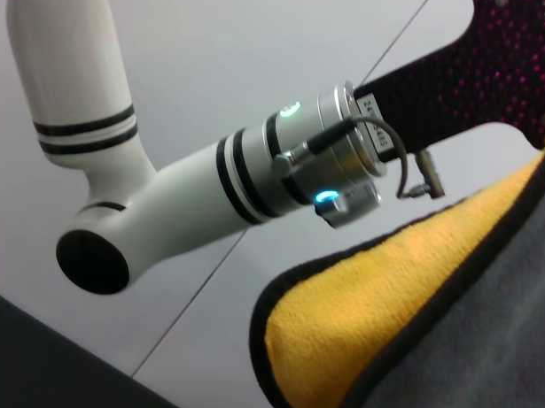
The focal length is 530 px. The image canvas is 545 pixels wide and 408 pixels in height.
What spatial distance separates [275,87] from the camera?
61.5 centimetres

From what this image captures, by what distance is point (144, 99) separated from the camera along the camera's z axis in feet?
1.935

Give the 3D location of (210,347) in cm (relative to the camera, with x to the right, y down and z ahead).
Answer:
(-7.4, 17.2, 64.7)

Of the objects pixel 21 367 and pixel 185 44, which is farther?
pixel 185 44

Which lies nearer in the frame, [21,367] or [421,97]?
[421,97]

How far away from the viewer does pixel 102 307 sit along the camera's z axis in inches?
24.24

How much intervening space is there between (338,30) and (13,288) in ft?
1.506

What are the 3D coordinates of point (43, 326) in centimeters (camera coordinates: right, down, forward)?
(-23.8, 12.8, 56.8)

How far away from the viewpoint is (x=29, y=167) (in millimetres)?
575

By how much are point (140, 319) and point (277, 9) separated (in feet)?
1.269

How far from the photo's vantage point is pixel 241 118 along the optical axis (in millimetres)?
613

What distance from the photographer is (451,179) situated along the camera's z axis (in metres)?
0.675

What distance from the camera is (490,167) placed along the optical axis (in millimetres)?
682

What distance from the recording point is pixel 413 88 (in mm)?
308

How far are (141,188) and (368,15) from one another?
38.0cm

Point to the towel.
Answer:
[390, 302]

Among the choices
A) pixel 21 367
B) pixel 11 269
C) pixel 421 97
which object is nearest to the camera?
pixel 421 97

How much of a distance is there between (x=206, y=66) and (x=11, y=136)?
215 mm
